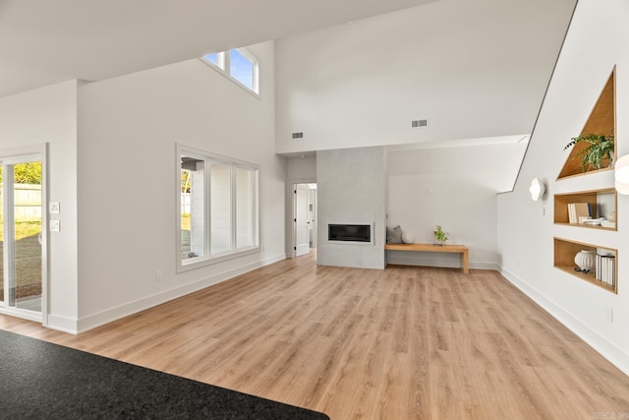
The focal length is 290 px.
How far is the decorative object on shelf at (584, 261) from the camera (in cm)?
309.0
